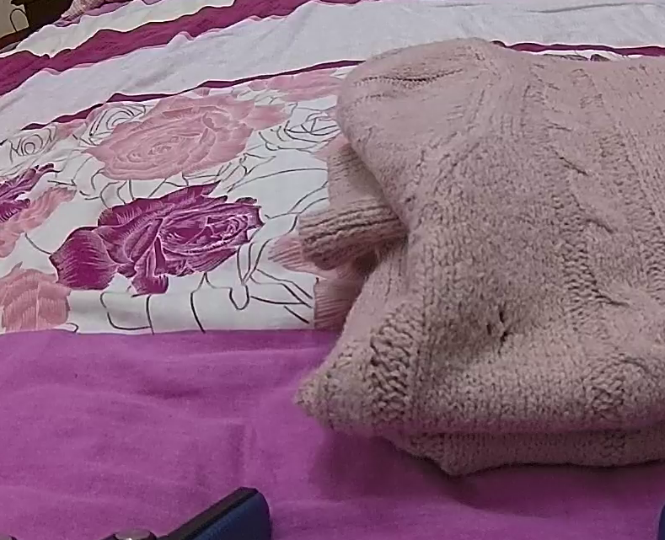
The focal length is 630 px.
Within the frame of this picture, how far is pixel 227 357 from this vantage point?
0.655 feet

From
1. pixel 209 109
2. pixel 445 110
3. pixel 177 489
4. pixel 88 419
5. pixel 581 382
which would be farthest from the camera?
pixel 209 109

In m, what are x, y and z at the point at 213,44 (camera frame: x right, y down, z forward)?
(-0.113, -0.204, 0.540)

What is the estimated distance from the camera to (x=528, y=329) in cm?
14.6

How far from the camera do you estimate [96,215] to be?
0.292 m

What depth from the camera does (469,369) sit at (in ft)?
0.448

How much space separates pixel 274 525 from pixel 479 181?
0.102 m

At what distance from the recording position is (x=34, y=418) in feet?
0.570

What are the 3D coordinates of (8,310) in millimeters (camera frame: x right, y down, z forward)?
(-134, 12, 234)

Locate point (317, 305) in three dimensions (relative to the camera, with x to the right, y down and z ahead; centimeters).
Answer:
(-0.5, 1.2, 21.0)

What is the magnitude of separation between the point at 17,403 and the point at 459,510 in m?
0.139

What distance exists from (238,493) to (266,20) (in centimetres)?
54.5

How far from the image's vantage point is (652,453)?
0.140m

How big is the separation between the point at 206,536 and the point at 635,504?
4.01 inches

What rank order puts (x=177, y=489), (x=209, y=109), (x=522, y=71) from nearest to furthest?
(x=177, y=489)
(x=522, y=71)
(x=209, y=109)

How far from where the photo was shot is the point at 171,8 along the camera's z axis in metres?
0.865

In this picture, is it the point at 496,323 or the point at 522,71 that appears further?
the point at 522,71

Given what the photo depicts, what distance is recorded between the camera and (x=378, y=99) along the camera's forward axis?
221 millimetres

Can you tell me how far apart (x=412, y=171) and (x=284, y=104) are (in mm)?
233

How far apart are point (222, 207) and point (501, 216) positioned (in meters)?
0.157

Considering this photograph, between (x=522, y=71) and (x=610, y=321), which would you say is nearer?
(x=610, y=321)

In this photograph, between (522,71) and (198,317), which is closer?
(198,317)

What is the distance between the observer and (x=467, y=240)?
0.144 metres
